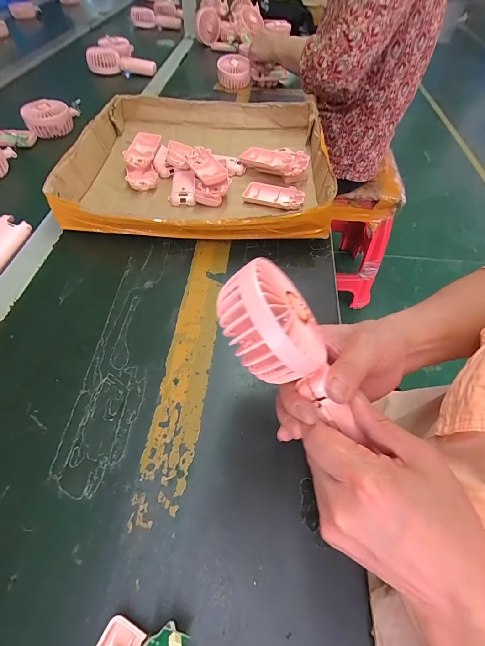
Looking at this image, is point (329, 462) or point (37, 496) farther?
point (37, 496)

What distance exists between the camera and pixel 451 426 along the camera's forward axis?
23.1 centimetres

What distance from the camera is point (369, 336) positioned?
0.233 meters

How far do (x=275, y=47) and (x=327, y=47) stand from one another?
0.597 feet

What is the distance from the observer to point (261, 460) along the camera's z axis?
28.3 cm

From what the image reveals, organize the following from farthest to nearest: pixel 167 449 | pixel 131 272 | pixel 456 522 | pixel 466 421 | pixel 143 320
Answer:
pixel 131 272 → pixel 143 320 → pixel 167 449 → pixel 466 421 → pixel 456 522

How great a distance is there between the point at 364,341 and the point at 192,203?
1.188ft

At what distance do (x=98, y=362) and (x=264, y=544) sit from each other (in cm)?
23.6

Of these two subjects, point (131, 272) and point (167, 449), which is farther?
point (131, 272)

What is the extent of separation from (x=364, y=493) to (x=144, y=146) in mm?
595

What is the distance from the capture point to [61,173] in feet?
1.425

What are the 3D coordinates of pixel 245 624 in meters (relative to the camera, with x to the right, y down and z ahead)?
(0.002, 0.213, 0.216)

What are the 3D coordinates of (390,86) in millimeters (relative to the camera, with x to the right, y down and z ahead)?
(322, -515, 668)

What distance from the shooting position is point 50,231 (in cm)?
43.0

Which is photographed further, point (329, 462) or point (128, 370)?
point (128, 370)

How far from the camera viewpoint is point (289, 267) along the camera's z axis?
0.423m

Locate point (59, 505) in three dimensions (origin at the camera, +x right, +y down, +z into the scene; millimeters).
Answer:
(-153, 152, 255)

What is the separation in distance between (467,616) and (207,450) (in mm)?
198

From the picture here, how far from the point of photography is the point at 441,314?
0.299 metres

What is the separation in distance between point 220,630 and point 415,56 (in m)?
0.928

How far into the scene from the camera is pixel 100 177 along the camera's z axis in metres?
0.512

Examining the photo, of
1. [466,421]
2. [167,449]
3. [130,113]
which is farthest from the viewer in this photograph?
[130,113]

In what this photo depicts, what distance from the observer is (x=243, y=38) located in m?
0.918
